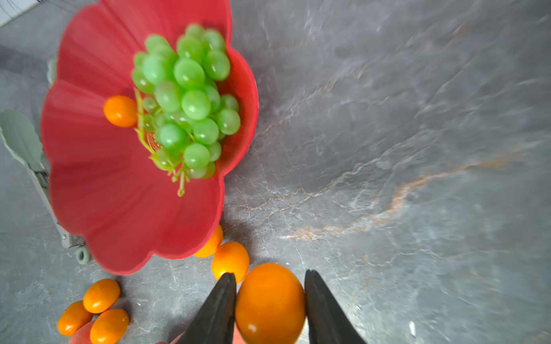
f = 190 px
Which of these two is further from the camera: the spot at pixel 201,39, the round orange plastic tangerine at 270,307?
the spot at pixel 201,39

